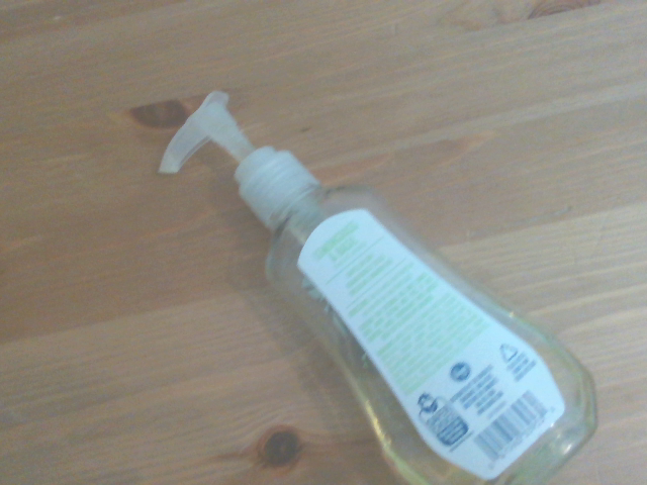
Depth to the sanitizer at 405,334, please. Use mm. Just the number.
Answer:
203
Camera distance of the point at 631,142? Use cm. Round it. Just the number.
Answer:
26
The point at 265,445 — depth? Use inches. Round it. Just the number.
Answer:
9
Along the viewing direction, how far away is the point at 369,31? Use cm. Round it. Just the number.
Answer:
27
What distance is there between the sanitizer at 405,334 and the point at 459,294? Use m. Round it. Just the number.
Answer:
0.02
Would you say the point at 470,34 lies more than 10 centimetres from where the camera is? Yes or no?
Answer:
yes
